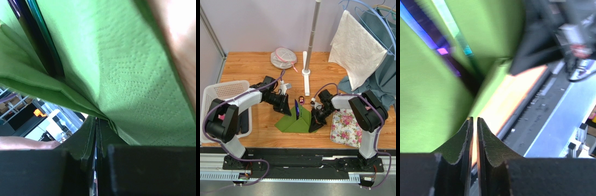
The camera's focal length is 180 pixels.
<question>Estimate depth: pixel <582, 134>. Use cm. Number only.</question>
<answer>88.8</answer>
<question>How far is pixel <526, 119> from the napkin located at <418, 89> (cm)? Number only.</question>
<answer>26.0</answer>
<question>Range to the napkin located at <418, 89> (cm)? Number only.</question>
<answer>16.5</answer>
<question>Tell me if pixel <509, 50> is farther away than pixel <414, 107>.</question>
<answer>yes</answer>
<question>Can you tell how far pixel <501, 20> is from the camera (cm)? Number only.</question>
<answer>22.2</answer>
<question>Depth reading at pixel <531, 85> (cm)? Number only.</question>
<answer>34.9</answer>
<question>Length of the straight line joining pixel <531, 85> and pixel <414, 107> (cm)? Number only.</question>
<answer>23.5</answer>
